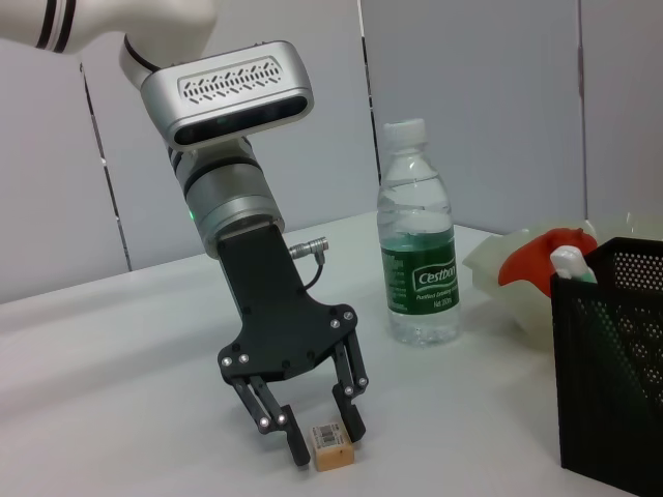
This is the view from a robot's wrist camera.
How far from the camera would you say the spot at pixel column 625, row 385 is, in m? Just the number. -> 0.298
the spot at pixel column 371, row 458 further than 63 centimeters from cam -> Nope.
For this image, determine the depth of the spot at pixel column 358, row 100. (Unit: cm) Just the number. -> 97.6
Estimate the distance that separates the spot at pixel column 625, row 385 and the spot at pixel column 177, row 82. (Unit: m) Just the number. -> 0.272
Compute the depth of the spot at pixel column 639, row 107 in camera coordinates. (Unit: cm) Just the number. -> 58.2
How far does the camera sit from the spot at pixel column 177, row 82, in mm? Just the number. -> 337
